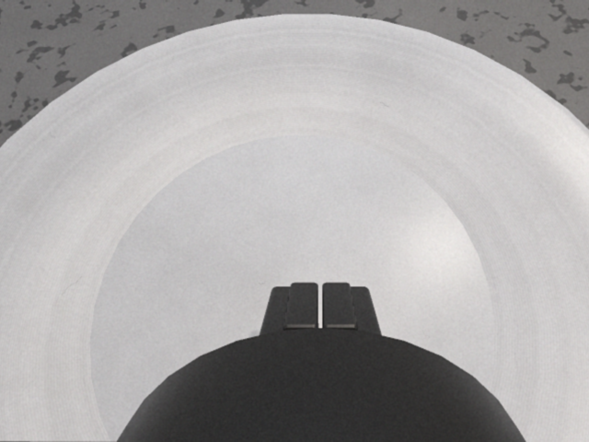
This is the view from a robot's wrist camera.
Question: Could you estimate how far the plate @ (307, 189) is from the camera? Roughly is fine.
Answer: I'd estimate 0.15 m.

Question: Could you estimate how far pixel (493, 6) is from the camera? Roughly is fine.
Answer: I'd estimate 0.19 m.

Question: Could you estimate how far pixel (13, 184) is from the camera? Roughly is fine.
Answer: I'd estimate 0.14 m.

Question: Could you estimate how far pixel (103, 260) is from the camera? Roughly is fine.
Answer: I'd estimate 0.14 m.

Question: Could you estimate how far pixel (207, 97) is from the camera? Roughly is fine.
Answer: I'd estimate 0.16 m.

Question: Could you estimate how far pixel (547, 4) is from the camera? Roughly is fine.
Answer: I'd estimate 0.18 m.

